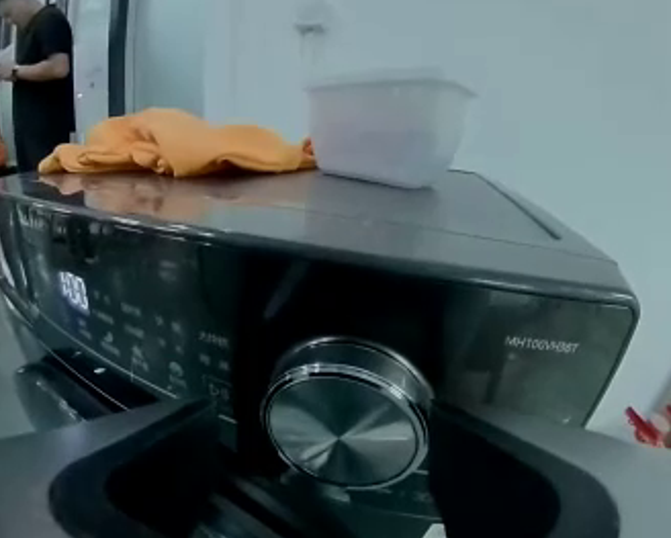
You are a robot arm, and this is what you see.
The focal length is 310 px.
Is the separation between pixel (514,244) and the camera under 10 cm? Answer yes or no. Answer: No.
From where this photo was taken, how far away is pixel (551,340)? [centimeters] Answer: 9.7 cm from the camera.
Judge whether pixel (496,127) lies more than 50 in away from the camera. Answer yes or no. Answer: No.
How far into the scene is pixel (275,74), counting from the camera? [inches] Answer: 32.0 in from the camera.
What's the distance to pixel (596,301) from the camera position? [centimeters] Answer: Maybe 9.0 cm.
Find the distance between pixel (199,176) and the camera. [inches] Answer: Roughly 10.2 in from the viewpoint.
